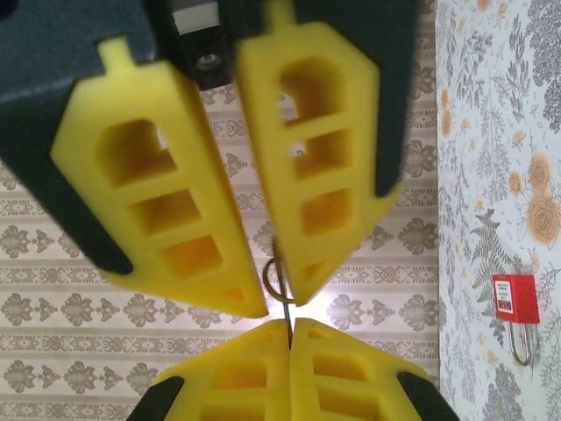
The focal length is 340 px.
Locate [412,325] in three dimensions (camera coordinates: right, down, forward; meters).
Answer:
(0.239, 0.213, 0.630)

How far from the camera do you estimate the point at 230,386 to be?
0.242 feet

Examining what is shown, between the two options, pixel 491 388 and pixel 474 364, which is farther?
pixel 474 364

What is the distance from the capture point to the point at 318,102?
2.29 inches

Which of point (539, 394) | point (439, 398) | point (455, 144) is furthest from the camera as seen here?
point (455, 144)

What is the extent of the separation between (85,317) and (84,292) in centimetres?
5.3

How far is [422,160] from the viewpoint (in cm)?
62.0

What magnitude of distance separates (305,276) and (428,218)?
0.605 meters

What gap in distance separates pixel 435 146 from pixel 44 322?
0.854 meters

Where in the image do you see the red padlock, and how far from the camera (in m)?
(514, 298), 0.323 m

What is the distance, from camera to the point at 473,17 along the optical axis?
0.432m

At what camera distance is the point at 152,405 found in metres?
0.056

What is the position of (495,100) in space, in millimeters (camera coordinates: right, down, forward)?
(242, -126, 385)

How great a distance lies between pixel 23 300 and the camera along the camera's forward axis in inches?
27.91

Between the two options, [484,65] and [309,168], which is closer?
[309,168]

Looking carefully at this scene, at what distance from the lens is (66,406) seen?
706 mm

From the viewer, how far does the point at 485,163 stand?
414 millimetres

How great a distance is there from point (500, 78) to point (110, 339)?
78.8 cm

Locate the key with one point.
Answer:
(287,320)
